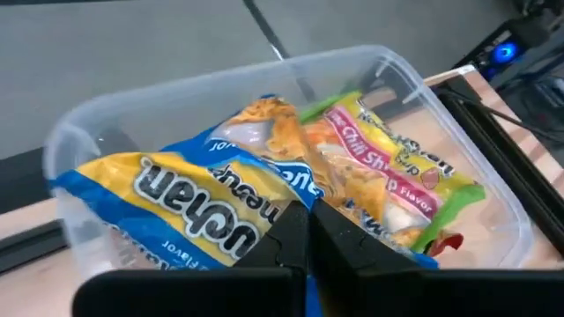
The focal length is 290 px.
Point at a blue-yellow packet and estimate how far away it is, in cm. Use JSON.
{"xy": [195, 198], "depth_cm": 10.2}
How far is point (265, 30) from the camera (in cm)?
178.3
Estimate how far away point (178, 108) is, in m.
0.167
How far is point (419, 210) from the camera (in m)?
0.186
